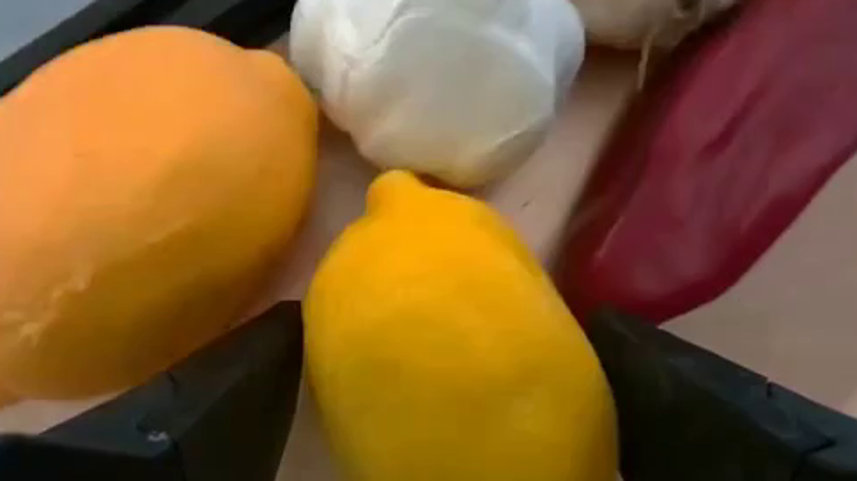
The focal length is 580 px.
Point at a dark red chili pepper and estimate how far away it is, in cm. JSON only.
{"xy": [767, 99], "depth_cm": 11.0}
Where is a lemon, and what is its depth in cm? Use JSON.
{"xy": [455, 375], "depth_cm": 7.8}
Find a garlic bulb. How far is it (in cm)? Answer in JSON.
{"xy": [436, 34], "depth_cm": 9.4}
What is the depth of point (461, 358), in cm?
7.8
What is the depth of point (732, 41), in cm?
11.3
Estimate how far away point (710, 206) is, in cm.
10.8
